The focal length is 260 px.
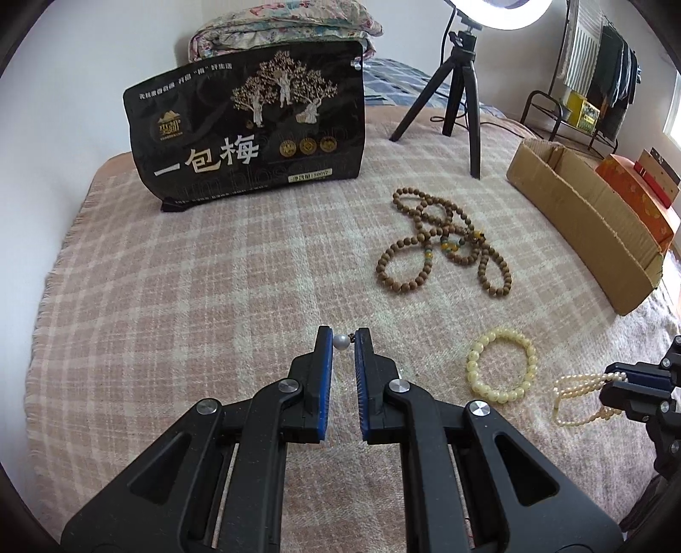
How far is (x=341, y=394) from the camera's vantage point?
14.4cm

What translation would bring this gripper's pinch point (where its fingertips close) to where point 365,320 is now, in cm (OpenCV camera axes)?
(1.7, 0.1, 4.4)

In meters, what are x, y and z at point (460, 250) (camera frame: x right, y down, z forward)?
(0.105, -0.015, 0.215)

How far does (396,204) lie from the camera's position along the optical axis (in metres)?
0.243

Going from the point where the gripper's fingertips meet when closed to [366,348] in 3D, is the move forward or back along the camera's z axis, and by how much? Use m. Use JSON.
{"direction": "back", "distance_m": 0.028}

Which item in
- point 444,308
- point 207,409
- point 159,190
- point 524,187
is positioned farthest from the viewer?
point 524,187

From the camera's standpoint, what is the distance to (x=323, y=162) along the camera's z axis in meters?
0.249

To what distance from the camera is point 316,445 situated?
125 mm

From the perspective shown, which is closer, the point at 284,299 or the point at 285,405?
the point at 285,405

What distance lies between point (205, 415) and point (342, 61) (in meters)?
0.265

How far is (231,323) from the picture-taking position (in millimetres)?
169

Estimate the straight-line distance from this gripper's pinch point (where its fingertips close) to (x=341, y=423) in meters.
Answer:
0.055

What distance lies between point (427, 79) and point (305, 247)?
3.302 feet

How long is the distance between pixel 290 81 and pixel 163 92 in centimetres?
12.1

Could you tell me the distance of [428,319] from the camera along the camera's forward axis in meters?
0.176

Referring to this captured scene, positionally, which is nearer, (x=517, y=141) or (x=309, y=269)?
(x=309, y=269)

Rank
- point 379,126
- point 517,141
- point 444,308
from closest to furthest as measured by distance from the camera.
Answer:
point 444,308, point 379,126, point 517,141

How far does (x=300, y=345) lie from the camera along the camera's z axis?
0.531 ft

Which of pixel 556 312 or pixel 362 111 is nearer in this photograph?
pixel 556 312

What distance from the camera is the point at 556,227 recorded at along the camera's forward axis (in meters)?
0.242

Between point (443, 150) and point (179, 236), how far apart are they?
35.9 centimetres

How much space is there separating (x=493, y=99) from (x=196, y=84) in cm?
216.5

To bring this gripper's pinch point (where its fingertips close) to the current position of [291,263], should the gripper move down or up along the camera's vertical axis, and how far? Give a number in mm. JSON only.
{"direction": "up", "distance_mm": 38}

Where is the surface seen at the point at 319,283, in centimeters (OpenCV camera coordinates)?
(-1.6, 1.1, 19.2)

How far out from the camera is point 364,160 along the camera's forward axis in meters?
0.302

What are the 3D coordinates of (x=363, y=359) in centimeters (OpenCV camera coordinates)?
(0.8, 3.5, 9.5)

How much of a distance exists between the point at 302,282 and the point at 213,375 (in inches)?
3.64
